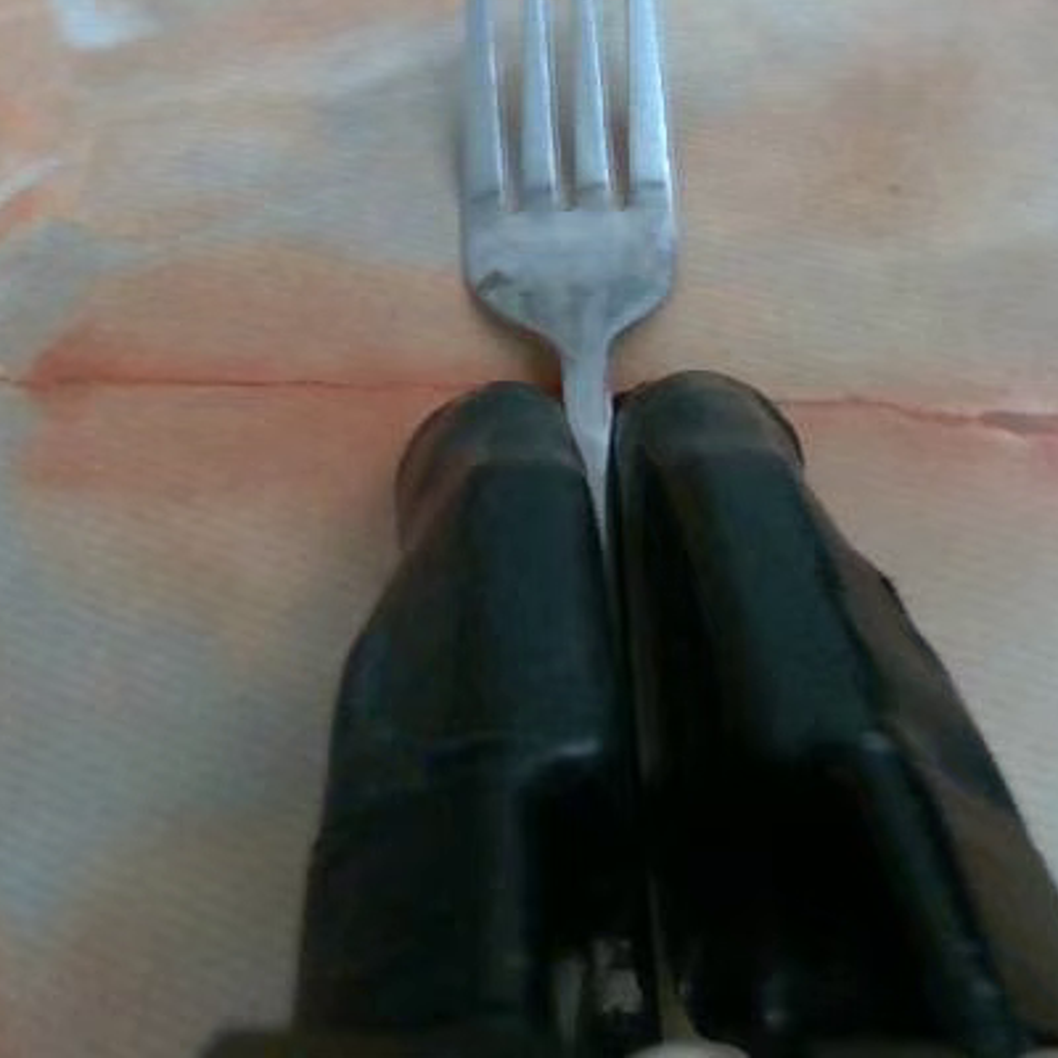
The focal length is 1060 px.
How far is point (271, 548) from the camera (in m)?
0.106
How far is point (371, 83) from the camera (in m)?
0.142
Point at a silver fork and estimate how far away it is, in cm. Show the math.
Pixel: (567, 257)
Edge pixels: (464, 229), (673, 216)
Apparent span = sqrt((673 - 464)^2 + (229 - 216)^2) = 209 px
True span ≈ 2.5 cm
Distance from the camera = focal length * true span / apparent span = 1060 * 2.5 / 209 = 12.7 cm
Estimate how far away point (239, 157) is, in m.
0.137
